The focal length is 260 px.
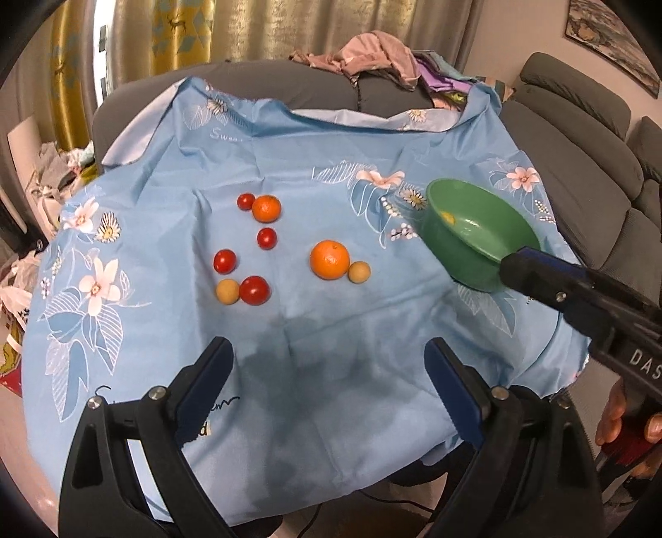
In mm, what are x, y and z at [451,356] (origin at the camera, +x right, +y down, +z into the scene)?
(47, 34, 88)

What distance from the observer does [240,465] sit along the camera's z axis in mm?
146

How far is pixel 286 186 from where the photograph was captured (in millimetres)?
390

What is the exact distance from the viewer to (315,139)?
0.58 metres

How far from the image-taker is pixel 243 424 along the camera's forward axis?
16.4cm

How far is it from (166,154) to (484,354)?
67.5 cm

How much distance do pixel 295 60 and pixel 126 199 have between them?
60.3cm

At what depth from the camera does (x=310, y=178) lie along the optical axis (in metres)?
0.40

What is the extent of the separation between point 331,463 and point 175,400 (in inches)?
6.46

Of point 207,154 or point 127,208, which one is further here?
point 207,154

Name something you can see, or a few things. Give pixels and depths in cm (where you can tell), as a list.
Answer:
- tan ball [359, 272]: 28.8 cm
- big orange [330, 260]: 27.6 cm
- grey sofa [579, 124]

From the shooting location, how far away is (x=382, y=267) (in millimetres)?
319

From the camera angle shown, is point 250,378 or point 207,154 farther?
point 207,154

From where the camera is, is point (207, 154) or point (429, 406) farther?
point (207, 154)

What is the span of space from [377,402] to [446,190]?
342mm

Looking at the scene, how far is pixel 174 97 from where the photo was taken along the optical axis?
1.336ft

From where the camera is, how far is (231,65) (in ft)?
1.55

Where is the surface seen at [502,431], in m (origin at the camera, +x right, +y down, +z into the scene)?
(0.048, 0.046, 0.049)
